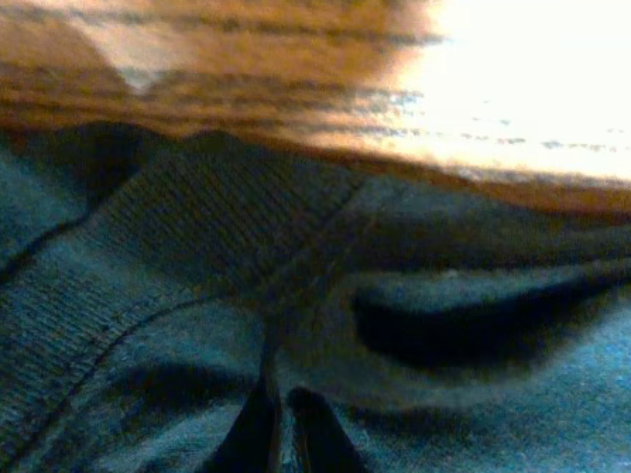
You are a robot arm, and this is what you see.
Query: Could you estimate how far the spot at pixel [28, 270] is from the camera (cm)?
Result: 7.1 cm.
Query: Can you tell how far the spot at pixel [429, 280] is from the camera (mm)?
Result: 73 mm.
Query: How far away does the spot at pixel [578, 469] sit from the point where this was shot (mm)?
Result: 86 mm.
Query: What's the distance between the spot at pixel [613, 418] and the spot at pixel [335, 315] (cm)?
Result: 5.3 cm.
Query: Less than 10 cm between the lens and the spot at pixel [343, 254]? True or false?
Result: True.
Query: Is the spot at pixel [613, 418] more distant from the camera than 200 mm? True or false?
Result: False.
